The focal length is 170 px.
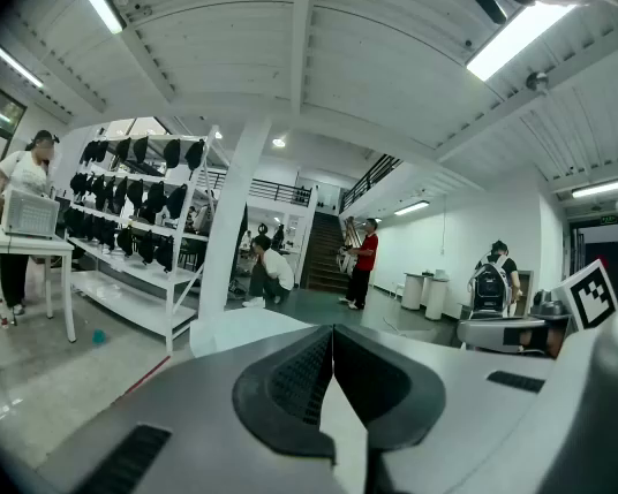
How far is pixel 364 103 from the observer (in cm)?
159.3

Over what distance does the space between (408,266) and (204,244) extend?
439.0 centimetres

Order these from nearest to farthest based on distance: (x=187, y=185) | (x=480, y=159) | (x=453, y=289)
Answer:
1. (x=187, y=185)
2. (x=480, y=159)
3. (x=453, y=289)

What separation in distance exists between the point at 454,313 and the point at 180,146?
436.8 centimetres

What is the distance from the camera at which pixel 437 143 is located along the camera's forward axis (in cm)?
179.9

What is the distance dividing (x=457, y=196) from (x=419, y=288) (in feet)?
6.764

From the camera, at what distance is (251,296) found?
2287 millimetres

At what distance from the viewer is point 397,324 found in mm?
2214

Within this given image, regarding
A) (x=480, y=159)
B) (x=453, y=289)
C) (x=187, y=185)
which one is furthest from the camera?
(x=453, y=289)

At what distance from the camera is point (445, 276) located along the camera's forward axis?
2.749m

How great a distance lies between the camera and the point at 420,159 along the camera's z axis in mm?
1962

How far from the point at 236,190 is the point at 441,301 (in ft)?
11.296

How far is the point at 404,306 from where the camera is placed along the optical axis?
3215 mm

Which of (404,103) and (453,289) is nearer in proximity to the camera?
(404,103)

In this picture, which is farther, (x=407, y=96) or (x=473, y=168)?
(x=473, y=168)

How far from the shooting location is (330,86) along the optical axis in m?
1.491

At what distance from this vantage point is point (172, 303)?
1.251 meters

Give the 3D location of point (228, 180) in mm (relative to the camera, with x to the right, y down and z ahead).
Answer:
(-849, -691, 1714)

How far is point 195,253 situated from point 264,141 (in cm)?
204.9

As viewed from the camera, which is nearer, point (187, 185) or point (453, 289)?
point (187, 185)

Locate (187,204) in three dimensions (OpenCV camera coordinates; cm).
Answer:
(-97.5, -33.0, 125.6)

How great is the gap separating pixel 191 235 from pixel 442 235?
162.86 inches

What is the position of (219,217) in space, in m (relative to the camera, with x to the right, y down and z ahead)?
(-0.910, -0.298, 1.696)
